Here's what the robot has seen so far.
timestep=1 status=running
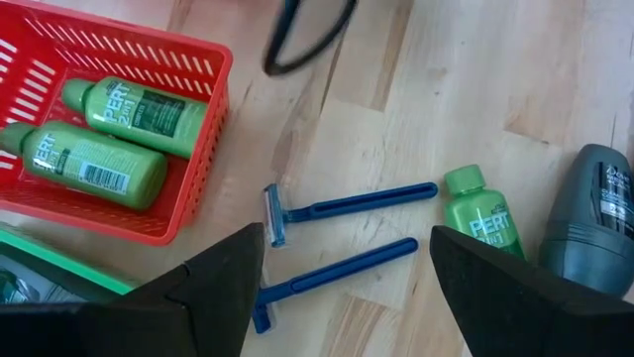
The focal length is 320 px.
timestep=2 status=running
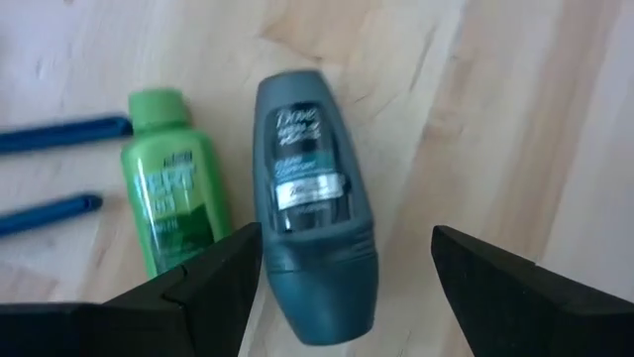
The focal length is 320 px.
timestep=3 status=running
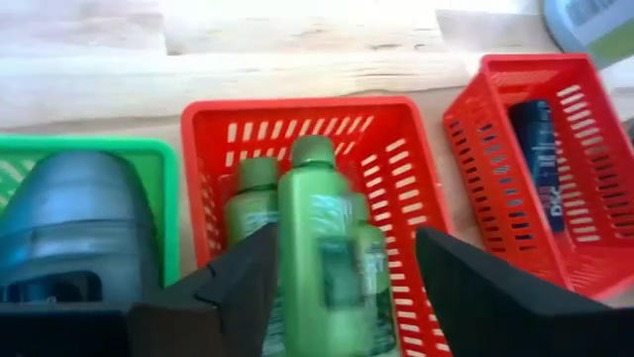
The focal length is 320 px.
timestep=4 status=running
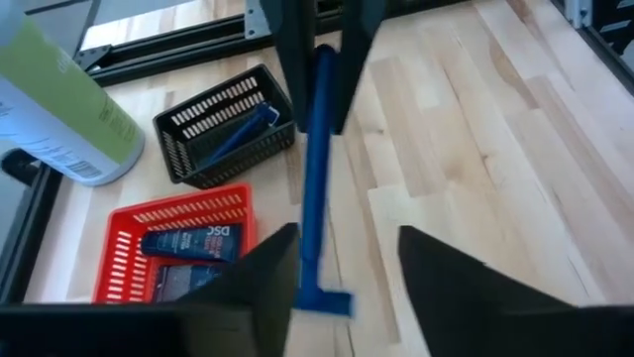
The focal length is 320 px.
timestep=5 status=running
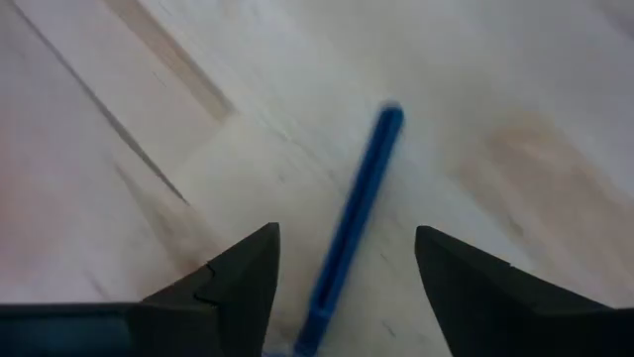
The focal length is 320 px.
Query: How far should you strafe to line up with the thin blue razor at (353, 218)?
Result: right: 0.3 centimeters
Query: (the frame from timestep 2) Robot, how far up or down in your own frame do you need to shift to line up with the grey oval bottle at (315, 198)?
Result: up: 1.0 centimeters
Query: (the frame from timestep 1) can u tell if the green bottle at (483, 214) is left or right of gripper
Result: right
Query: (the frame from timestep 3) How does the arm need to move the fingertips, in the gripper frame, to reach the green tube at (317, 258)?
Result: left: 1.1 centimeters; down: 2.4 centimeters; forward: 2.3 centimeters
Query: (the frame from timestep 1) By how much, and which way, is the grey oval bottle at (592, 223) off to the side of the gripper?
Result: right: 14.7 centimeters
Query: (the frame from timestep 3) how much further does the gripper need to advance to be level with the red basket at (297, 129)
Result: 6.1 centimeters
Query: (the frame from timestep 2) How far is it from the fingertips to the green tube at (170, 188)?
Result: 7.3 centimeters
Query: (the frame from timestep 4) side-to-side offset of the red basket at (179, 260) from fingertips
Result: left: 16.3 centimeters
